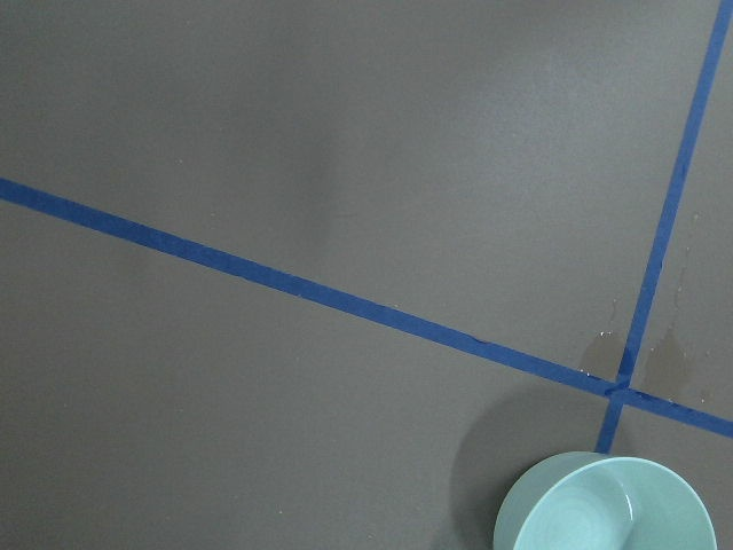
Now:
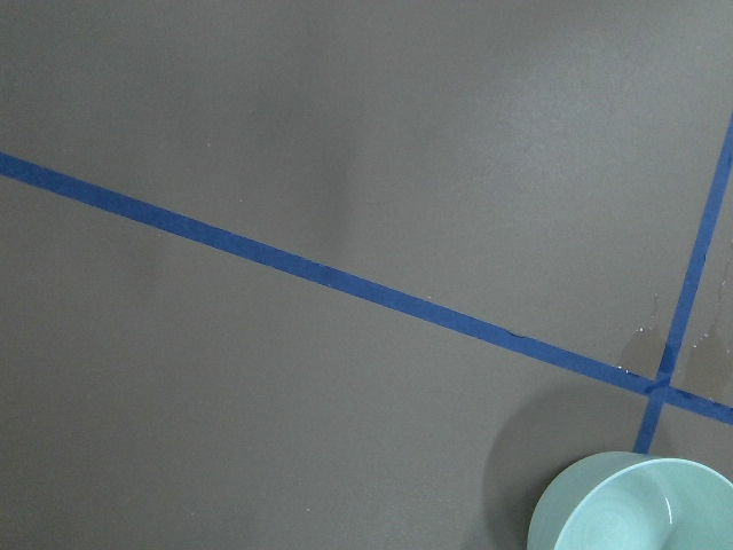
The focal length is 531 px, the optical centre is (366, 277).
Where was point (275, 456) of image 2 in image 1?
[248, 461]
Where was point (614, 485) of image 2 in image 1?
[575, 483]
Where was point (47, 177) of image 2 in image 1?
[24, 193]
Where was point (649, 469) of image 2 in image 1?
[609, 467]
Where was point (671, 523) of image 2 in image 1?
[632, 520]
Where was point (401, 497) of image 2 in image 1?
[371, 499]
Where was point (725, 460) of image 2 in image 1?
[684, 458]
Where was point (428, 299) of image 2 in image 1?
[396, 307]
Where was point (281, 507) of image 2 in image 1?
[254, 509]
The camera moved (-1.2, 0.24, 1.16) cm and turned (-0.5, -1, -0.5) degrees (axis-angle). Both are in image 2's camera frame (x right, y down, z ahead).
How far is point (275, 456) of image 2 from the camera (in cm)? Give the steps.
Same point in image 1: (248, 461)
Lens distortion: small
Without the rotation = (248, 461) rotated by (0.5, 1, 0.5) degrees = (256, 454)
Disparity in x = 256 − 275 = -19 px
Pixels from centre = 256 − 366 = -110 px
Depth = (focal length × move right − pixels from centre × move ahead) / disparity = (531 × (-1.2) − (-110) × 1.16) / (-19) = (-637.2 − (-127.6)) / (-19) = -509.6 / (-19) = 26.8 cm
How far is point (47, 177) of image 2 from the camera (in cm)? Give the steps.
Same point in image 1: (24, 193)
Lens distortion: small
Without the rotation = (24, 193) rotated by (0.5, 1, 0.5) degrees = (37, 186)
Disparity in x = 37 − 47 = -10 px
Pixels from centre = 37 − 366 = -329 px
Depth = (focal length × move right − pixels from centre × move ahead) / disparity = (531 × (-1.2) − (-329) × 1.16) / (-10) = (-637.2 − (-381.64)) / (-10) = -255.56 / (-10) = 25.6 cm
